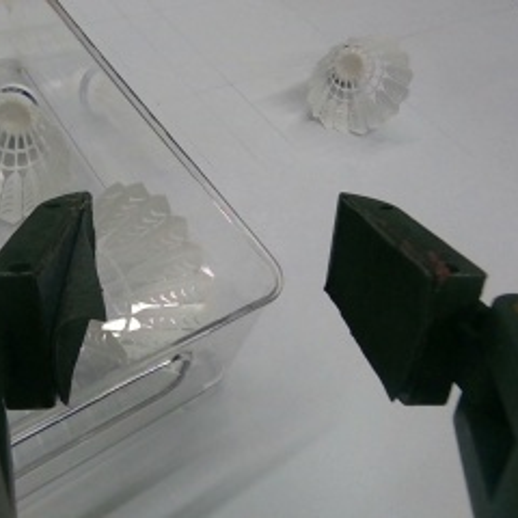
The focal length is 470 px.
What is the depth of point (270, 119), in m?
0.317
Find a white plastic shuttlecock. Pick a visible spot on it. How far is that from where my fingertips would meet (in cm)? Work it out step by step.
Where the fingertips would meet: pixel (211, 239), depth ≈ 10.8 cm
White plastic shuttlecock: pixel (363, 74), depth ≈ 30.8 cm
Ahead = object depth - fingertip depth = 30.8 - 10.8 = 20.0 cm
Right of the fingertips ≈ 10.9 cm
Down from the fingertips ≈ -11.8 cm
Straight-line distance = √(ahead² + right² + down²) = √(20.0² + 10.9² + (-11.8)²) = 25.7 cm
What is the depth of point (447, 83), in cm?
38.3
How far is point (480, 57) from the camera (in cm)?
41.8
